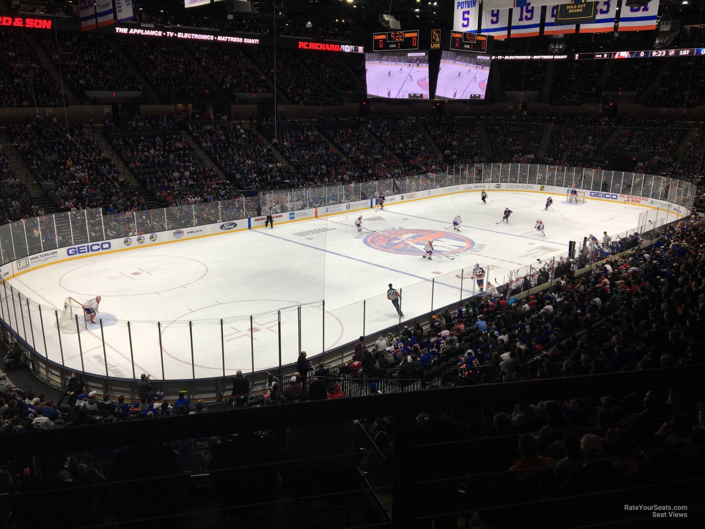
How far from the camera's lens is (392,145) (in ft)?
171

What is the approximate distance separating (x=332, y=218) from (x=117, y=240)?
14307 mm

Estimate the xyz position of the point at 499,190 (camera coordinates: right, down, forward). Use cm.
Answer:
(1303, -651, 4919)

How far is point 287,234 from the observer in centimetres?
3253

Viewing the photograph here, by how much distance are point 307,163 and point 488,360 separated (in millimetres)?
34946

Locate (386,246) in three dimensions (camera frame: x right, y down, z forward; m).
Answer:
(1.81, -0.96, 29.64)

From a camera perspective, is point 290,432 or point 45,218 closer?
point 290,432

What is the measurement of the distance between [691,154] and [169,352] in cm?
4285

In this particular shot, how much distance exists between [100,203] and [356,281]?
15.5 metres

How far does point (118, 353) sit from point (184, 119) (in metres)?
29.8

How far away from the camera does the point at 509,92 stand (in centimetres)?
6147

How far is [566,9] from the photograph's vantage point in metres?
22.7

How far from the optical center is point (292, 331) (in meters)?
15.0

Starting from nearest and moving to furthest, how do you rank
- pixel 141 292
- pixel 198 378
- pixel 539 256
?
pixel 198 378, pixel 141 292, pixel 539 256

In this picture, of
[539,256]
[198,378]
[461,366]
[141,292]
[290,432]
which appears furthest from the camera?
[539,256]

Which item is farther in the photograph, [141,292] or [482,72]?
[482,72]

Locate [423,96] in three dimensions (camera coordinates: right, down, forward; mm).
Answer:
(4110, -9668, 32094)

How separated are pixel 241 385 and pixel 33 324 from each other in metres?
6.63

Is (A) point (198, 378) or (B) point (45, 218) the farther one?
(B) point (45, 218)

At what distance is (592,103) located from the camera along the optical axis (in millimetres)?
56375

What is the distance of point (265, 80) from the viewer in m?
48.7

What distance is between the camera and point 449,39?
28.0 meters

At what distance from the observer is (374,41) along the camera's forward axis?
30078mm
